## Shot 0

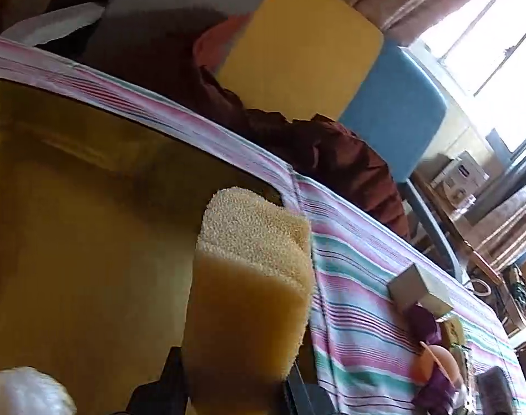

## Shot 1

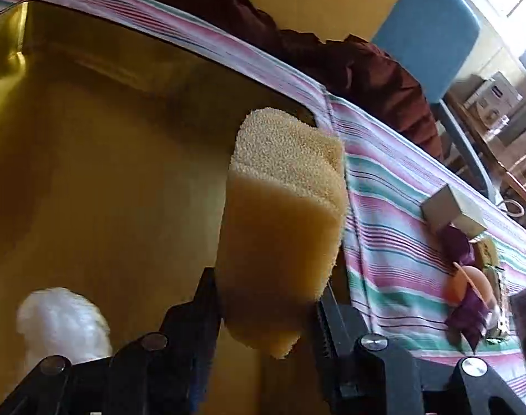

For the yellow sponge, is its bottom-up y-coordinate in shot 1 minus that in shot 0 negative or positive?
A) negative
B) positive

B

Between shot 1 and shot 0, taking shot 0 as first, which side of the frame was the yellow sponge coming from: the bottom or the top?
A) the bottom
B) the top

A

